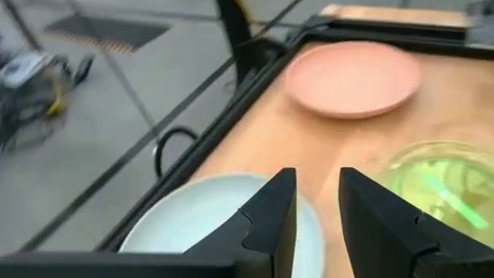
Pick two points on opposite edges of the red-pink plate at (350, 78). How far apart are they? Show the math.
Real size ≈ 20.3 cm
Edges: (285, 80), (420, 80)
Size in the image = 420 - 285 = 135 px
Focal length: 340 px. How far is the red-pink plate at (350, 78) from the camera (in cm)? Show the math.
Distance = focal length * real size / size in the image = 340 * 20.3 / 135 = 51.1 cm
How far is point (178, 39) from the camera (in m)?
2.86
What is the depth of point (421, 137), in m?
0.43
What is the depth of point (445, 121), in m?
0.45
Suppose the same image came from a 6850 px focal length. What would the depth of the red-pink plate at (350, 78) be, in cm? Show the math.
Distance = focal length * real size / size in the image = 6850 * 20.3 / 135 = 1030.0 cm
